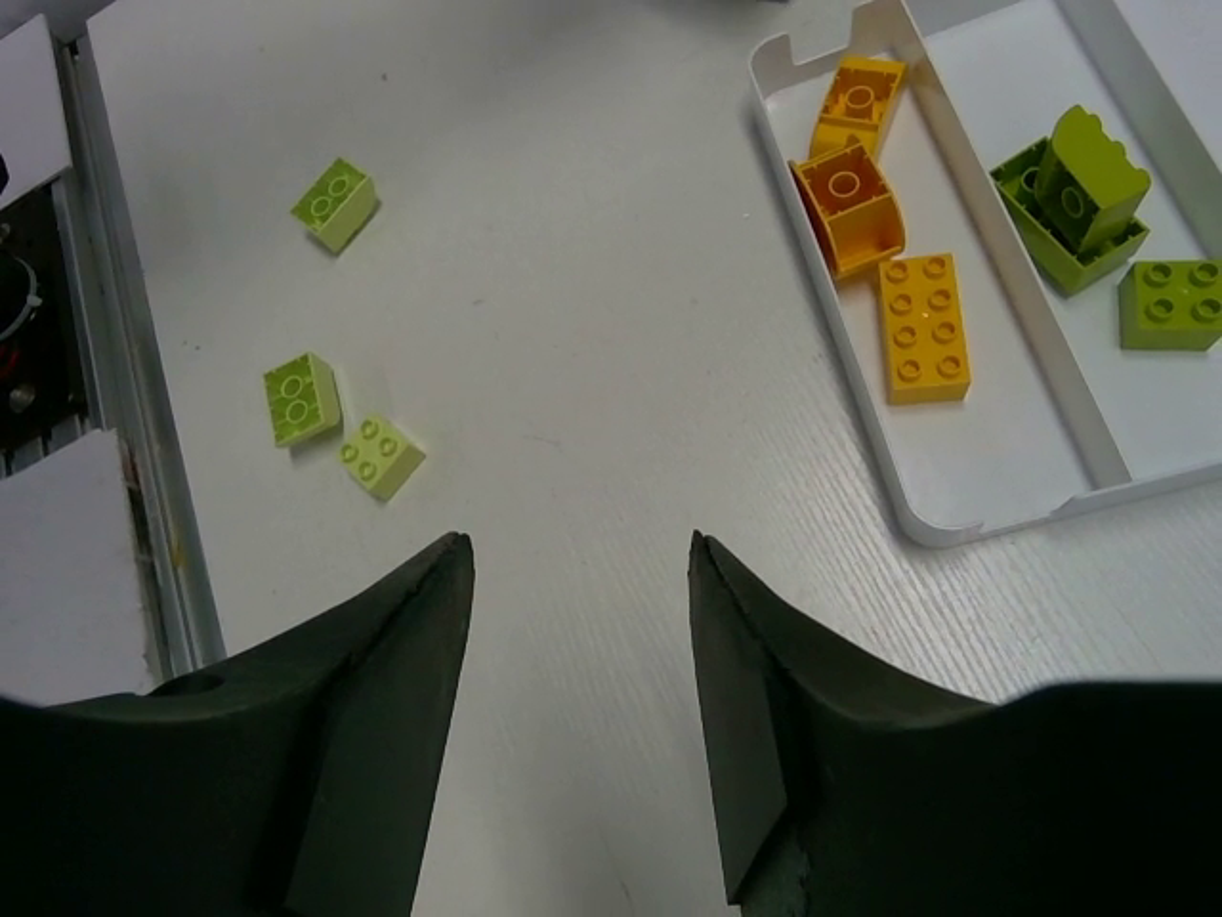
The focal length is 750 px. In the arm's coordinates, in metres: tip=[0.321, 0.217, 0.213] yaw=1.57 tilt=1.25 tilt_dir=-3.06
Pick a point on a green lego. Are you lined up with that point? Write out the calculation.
Green lego: at (340, 201)
Spot straight below the gripper: (706, 658)
Offset right in the picture: about -0.206 m
Offset up in the picture: about 0.268 m
Picture right, in the arm's axes = (cos(yaw), sin(yaw)) = (cos(1.57), sin(1.57)) = (0.001, 1.000)
Picture up, in the arm's axes = (-sin(yaw), cos(yaw)) = (-1.000, 0.001)
Move = offset right * picture right + offset up * picture up = -0.206 * (0.001, 1.000) + 0.268 * (-1.000, 0.001) = (-0.268, -0.206) m
Target = tip + move = (0.321, 0.217) + (-0.268, -0.206) = (0.053, 0.011) m
Length of the move = sqrt((-0.268)^2 + (-0.206)^2) = 0.338 m
Lined up (within 0.02 m)? 0.338 >= 0.02, so no
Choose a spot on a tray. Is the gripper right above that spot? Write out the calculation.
Tray: at (1072, 425)
Spot straight below the gripper: (706, 658)
Offset right in the picture: about 0.160 m
Offset up in the picture: about 0.092 m
Picture right, in the arm's axes = (cos(yaw), sin(yaw)) = (cos(1.57), sin(1.57)) = (0.001, 1.000)
Picture up, in the arm's axes = (-sin(yaw), cos(yaw)) = (-1.000, 0.001)
Move = offset right * picture right + offset up * picture up = 0.160 * (0.001, 1.000) + 0.092 * (-1.000, 0.001) = (-0.092, 0.160) m
Target = tip + move = (0.321, 0.217) + (-0.092, 0.160) = (0.229, 0.377) m
Length of the move = sqrt((-0.092)^2 + 0.160^2) = 0.185 m
Lined up (within 0.02 m)? 0.185 >= 0.02, so no
